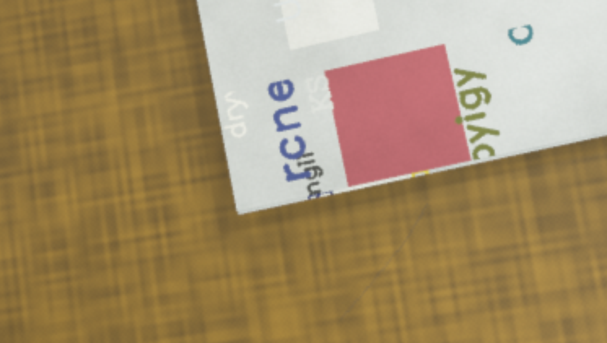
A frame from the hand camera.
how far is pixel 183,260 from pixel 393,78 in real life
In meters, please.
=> Straight line: 0.085 m.
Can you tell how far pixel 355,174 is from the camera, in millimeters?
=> Maybe 211 mm.
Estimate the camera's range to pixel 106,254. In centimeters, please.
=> The depth is 24.0 cm.
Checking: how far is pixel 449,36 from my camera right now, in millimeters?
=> The camera is 205 mm from pixel 449,36.
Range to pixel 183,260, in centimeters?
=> Its depth is about 23.5 cm.
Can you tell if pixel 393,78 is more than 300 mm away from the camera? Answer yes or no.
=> no
